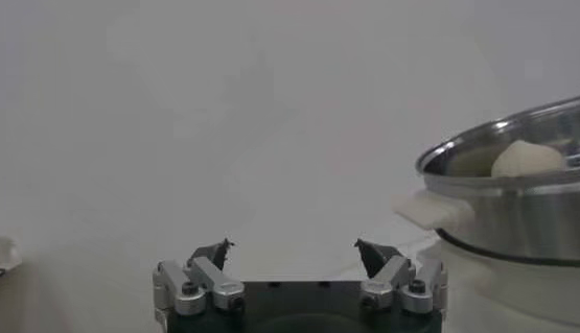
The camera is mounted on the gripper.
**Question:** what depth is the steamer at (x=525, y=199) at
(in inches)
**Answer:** Depth: 10.6 in.

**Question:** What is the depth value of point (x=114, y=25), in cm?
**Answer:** It's 56.8 cm away.

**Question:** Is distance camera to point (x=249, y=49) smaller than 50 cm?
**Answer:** No.

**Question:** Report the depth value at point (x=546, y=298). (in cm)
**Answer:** The camera is 28.7 cm from point (x=546, y=298).

